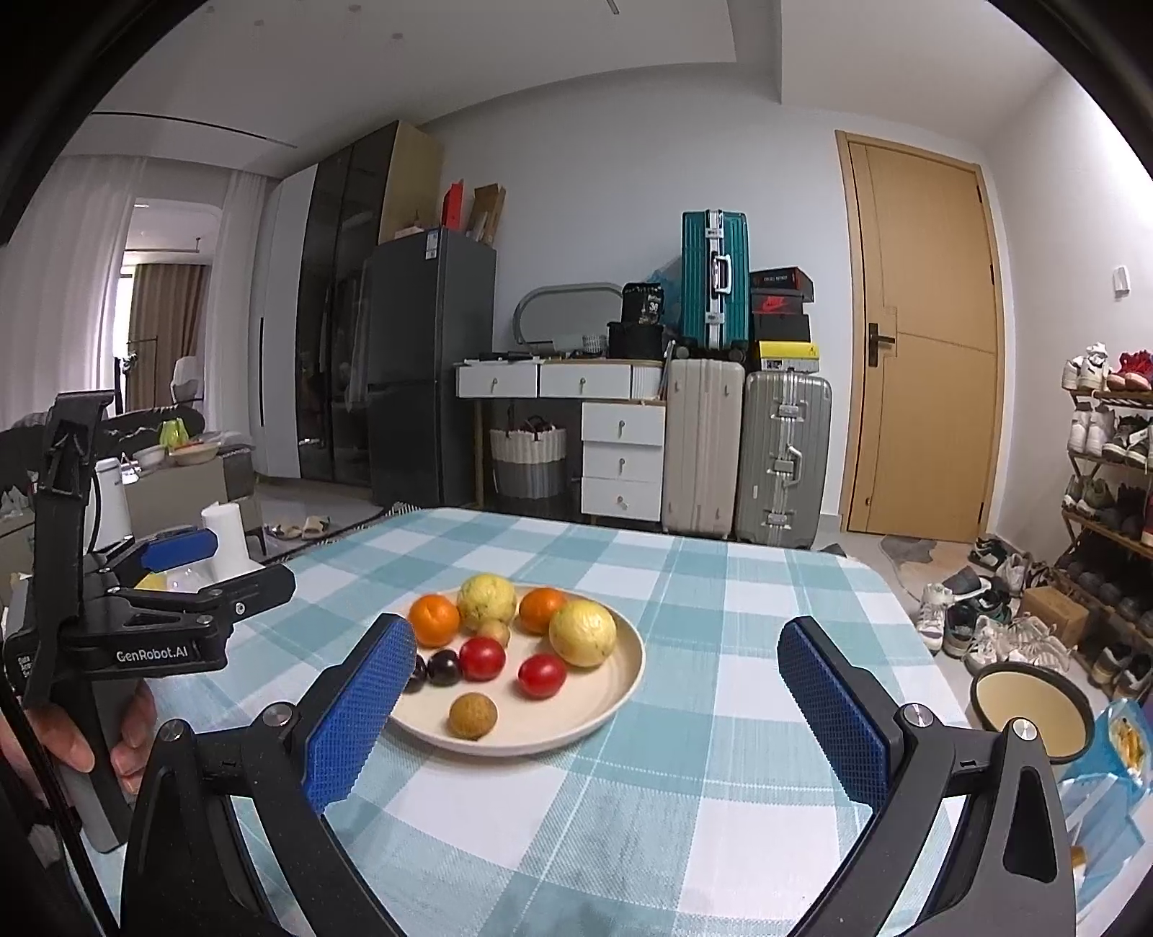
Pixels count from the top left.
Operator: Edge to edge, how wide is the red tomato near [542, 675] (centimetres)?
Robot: 3.3
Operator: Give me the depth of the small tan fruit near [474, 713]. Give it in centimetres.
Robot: 23.2
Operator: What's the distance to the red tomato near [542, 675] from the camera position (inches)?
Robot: 10.9
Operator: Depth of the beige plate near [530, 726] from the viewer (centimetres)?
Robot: 25.3
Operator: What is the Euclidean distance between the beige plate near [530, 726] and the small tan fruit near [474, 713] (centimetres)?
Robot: 4.1
